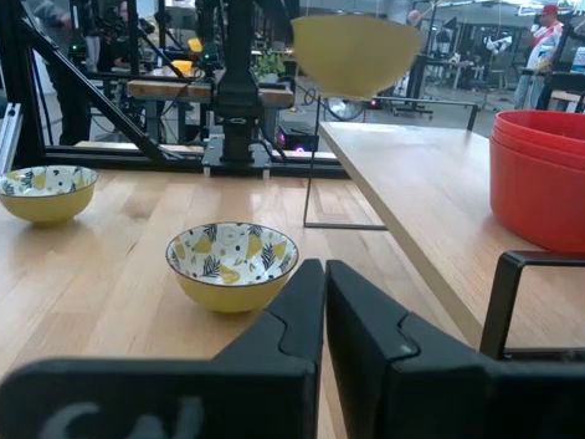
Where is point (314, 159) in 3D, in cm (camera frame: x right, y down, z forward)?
(4.3, -11.5, 78.3)

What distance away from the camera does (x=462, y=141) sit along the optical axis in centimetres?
49.4

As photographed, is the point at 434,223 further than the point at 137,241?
No

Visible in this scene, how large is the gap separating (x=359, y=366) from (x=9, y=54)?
75.8cm

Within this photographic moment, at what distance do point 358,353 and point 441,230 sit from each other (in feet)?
0.58

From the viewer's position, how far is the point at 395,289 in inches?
17.52

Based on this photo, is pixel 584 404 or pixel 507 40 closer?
pixel 584 404

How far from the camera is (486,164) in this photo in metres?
0.39

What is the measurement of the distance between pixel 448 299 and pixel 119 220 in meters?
0.47

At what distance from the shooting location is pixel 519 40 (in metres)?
3.27

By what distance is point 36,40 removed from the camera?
620 mm

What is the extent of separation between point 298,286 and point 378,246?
466 mm

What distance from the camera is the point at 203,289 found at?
1.108ft

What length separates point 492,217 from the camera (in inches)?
10.39

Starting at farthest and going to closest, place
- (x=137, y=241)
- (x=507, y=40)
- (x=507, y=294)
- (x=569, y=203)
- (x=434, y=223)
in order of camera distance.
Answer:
(x=507, y=40) → (x=137, y=241) → (x=434, y=223) → (x=569, y=203) → (x=507, y=294)

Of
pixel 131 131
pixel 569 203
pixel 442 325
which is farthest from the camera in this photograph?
pixel 131 131

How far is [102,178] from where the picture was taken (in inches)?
26.56

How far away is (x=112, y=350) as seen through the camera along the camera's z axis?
0.32 meters

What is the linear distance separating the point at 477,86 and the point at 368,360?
12.743ft

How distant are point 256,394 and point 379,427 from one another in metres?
0.04

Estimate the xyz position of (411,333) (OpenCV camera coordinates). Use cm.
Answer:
(2.0, 1.9, 6.7)

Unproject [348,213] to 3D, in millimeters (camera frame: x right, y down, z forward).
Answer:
(87, -10, 632)

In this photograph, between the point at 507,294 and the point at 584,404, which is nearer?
the point at 584,404
